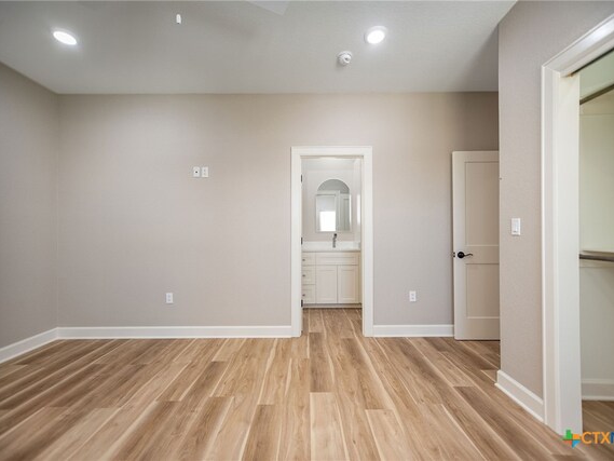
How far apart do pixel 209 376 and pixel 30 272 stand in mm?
2120

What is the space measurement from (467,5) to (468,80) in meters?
1.02

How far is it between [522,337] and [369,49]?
2383mm

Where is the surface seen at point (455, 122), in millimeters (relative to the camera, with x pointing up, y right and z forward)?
(1166, 1605, 2910)

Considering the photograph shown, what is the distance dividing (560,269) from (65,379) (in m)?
3.40

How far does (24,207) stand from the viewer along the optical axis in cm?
259

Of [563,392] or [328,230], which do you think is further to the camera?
[328,230]

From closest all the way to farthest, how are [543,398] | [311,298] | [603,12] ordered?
[603,12]
[543,398]
[311,298]

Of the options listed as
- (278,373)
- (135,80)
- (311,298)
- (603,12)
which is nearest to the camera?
(603,12)

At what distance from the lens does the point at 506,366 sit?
1.86 m

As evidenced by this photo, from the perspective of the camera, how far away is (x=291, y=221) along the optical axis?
9.56ft

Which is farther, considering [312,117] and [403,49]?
[312,117]

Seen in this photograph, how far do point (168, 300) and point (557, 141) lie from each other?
3.44 metres

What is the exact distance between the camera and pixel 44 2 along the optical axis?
1.78 meters

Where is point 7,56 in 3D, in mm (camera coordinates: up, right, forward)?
(1459, -2520, 2279)

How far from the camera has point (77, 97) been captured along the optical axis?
2.94 m

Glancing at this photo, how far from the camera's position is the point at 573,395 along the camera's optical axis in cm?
145

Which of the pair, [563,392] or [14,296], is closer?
[563,392]

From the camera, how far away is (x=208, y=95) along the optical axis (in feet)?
9.68

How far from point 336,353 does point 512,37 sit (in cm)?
276

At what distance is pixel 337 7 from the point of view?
1.82 meters

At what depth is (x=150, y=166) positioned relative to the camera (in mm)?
2947

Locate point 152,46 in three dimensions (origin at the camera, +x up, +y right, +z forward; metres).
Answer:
(1.49, -1.25, 2.20)
